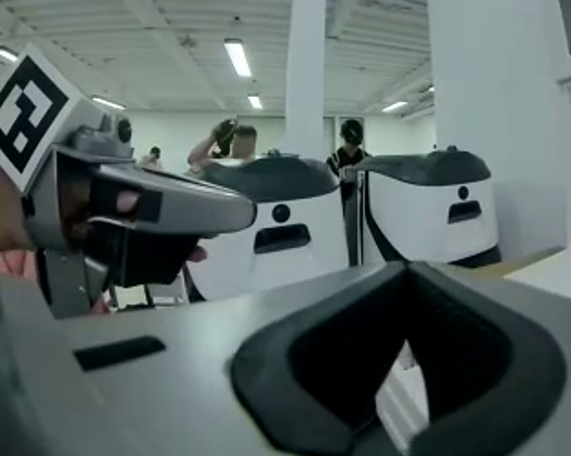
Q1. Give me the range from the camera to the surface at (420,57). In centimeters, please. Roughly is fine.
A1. 290 cm.

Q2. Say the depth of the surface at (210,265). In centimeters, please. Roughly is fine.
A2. 85 cm.

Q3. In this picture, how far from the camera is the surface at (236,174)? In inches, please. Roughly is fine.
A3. Its depth is about 32 in.

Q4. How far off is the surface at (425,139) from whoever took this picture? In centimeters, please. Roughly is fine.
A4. 446 cm from the camera.

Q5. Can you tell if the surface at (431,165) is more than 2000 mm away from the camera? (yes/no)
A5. No.

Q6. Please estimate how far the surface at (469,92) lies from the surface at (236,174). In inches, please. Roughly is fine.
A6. Roughly 49 in in a straight line.

